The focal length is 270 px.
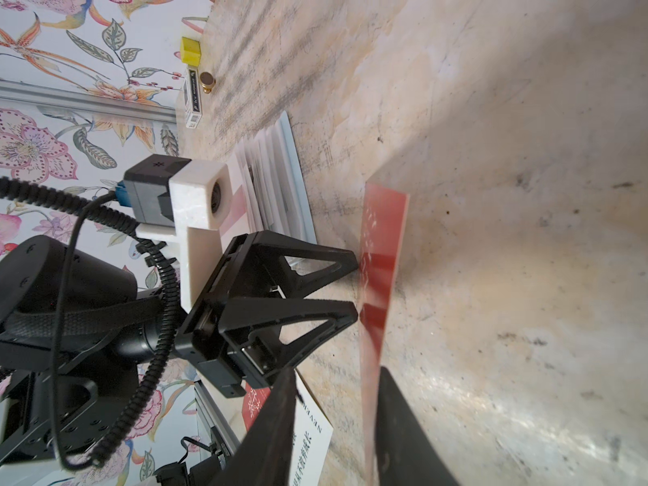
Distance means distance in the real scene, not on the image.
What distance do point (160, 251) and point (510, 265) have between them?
0.20 metres

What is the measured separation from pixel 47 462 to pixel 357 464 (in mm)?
223

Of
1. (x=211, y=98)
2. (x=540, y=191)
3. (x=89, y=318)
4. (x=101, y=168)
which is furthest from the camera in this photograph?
(x=101, y=168)

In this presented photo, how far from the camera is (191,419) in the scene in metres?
0.83

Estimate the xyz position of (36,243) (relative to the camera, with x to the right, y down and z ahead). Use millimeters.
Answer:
(-172, 0, 169)

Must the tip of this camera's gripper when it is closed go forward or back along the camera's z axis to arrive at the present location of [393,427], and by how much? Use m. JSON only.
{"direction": "back", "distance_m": 0.027}

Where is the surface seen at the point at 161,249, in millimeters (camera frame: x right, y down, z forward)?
(-104, 4, 179)

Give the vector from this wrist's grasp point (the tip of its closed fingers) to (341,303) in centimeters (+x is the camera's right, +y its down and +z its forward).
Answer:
(0.7, -1.2, 7.6)

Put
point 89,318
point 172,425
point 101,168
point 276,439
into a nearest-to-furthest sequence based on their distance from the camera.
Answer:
point 276,439, point 89,318, point 101,168, point 172,425

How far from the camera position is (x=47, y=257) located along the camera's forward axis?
161 millimetres

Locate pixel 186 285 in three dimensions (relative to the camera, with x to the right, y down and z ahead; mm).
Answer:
(-85, 24, 173)

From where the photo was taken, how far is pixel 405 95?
0.17 m

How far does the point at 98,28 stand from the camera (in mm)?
477

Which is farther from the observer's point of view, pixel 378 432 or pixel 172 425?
pixel 172 425

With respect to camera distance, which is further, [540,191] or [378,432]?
[540,191]

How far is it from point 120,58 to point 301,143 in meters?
0.56

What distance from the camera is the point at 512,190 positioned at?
125mm

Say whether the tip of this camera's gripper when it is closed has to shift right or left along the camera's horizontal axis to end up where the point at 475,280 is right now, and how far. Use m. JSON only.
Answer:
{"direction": "right", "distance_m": 0.077}

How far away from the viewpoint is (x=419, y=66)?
0.16 meters

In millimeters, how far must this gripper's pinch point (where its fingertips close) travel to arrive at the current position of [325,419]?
205

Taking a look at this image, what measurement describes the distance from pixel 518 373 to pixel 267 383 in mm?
146

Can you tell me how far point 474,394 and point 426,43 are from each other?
7.36 inches

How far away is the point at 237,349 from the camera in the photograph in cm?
16.6

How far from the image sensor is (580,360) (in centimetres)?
11.1

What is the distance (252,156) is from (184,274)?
0.18m

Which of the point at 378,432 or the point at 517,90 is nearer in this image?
the point at 378,432

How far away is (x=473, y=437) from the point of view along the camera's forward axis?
15.2 centimetres
